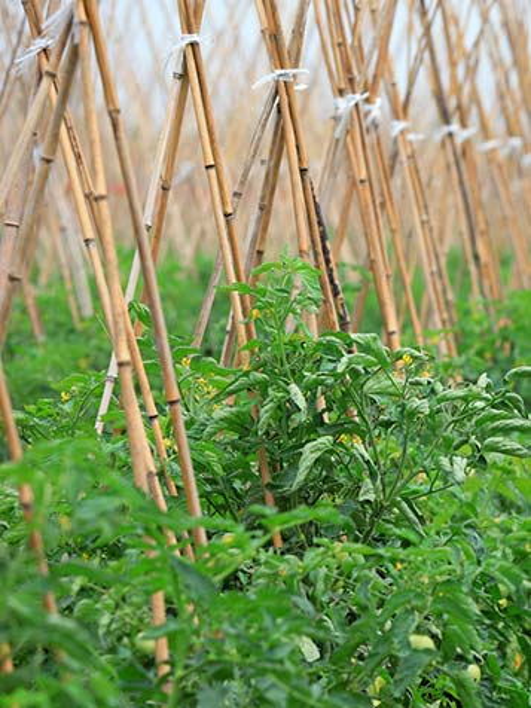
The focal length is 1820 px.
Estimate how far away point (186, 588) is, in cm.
353.9
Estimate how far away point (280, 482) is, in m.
4.272
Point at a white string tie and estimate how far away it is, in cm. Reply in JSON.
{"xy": [283, 78], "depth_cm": 481.7}
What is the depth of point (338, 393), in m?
4.357
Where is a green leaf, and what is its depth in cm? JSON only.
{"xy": [311, 458], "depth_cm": 406.6}
